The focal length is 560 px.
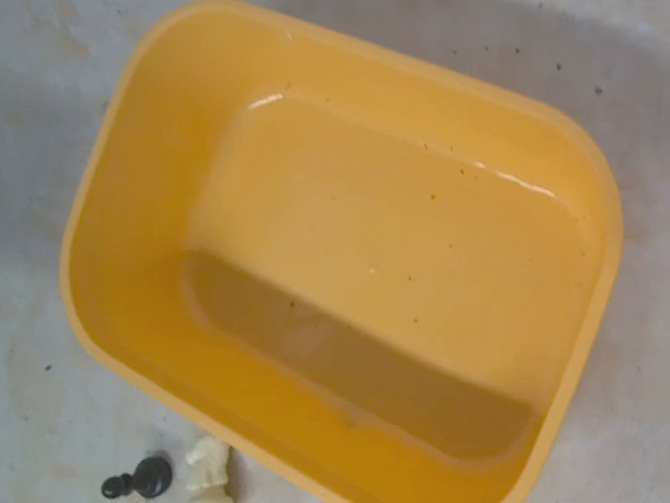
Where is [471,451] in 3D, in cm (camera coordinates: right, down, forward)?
(6.5, 8.9, 25.8)

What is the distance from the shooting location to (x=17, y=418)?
41.4 cm

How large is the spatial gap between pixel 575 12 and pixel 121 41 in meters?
0.285

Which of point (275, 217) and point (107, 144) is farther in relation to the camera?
point (275, 217)

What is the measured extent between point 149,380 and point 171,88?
0.432 feet

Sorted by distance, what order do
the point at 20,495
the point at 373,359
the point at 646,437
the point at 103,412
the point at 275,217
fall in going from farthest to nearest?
1. the point at 20,495
2. the point at 103,412
3. the point at 275,217
4. the point at 373,359
5. the point at 646,437

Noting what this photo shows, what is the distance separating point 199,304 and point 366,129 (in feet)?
0.429

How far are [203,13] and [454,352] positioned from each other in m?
0.185

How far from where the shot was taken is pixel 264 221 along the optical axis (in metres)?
0.335

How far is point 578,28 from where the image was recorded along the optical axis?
0.260m

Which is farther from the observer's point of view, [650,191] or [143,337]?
[143,337]

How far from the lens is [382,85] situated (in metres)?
0.258

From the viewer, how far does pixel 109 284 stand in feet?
1.044

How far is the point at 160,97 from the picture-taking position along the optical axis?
0.313 m

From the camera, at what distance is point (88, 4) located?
431 millimetres

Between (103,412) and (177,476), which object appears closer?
(177,476)

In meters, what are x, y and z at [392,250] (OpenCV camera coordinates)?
(0.032, 0.000, 0.294)

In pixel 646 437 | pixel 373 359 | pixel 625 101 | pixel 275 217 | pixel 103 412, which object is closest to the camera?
pixel 646 437

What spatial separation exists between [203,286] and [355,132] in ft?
0.385

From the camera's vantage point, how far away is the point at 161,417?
359 mm

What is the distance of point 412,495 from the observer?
0.759ft

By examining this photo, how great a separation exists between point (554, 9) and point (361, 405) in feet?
0.688

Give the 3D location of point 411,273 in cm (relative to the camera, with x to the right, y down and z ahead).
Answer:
(4.1, 1.1, 28.7)
